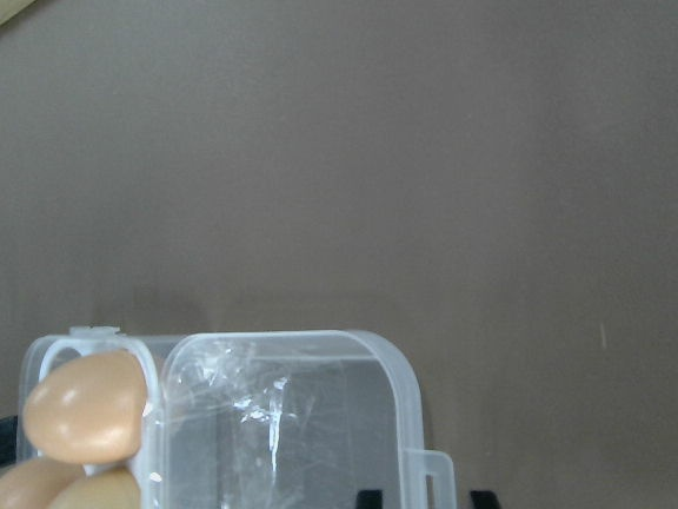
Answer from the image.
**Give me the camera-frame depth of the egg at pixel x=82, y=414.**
8.0 inches

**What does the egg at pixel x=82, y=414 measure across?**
1.8 inches

